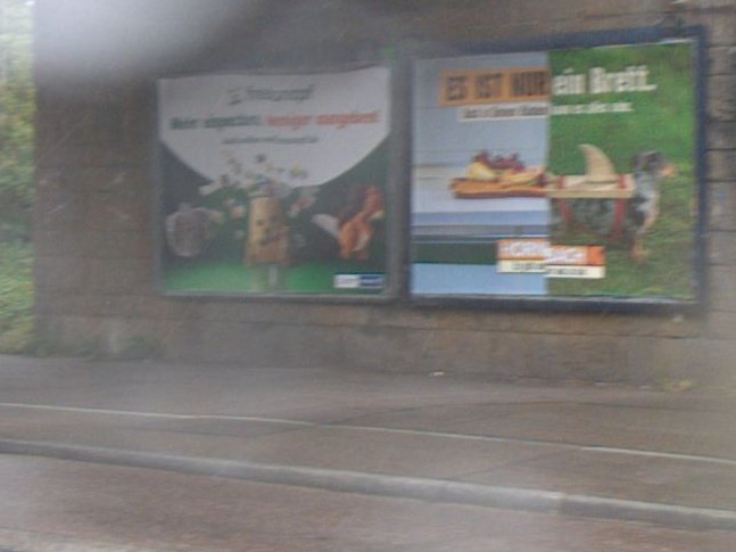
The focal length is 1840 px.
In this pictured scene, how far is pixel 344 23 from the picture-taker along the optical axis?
21339 mm

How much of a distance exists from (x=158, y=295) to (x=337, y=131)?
11.5ft

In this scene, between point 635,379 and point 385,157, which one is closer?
point 635,379

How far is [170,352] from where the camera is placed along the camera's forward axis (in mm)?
23158

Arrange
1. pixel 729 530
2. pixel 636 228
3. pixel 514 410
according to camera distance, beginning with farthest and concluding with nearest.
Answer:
pixel 636 228
pixel 514 410
pixel 729 530

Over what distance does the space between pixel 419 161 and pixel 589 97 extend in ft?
7.37

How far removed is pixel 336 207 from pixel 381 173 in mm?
732

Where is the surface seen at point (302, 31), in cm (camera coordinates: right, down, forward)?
(-77, -275, 2179)

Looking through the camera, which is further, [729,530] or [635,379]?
[635,379]

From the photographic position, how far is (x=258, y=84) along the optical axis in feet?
72.2

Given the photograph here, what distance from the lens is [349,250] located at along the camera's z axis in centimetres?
2117

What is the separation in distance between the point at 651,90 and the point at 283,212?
16.8 feet

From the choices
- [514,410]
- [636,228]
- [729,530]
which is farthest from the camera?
[636,228]

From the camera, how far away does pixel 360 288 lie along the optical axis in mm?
21105

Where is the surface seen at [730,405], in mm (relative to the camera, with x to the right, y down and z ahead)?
(3427, 1166, 17173)

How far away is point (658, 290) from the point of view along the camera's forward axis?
61.4 feet

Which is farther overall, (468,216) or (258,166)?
(258,166)

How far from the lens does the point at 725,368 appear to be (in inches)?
722

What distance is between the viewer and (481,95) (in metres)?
20.0

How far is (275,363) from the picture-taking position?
21.8 meters

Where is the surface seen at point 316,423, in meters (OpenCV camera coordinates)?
(-0.44, 1.23, 16.17)

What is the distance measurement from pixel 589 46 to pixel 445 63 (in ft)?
6.26

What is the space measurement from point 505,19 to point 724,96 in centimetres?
286
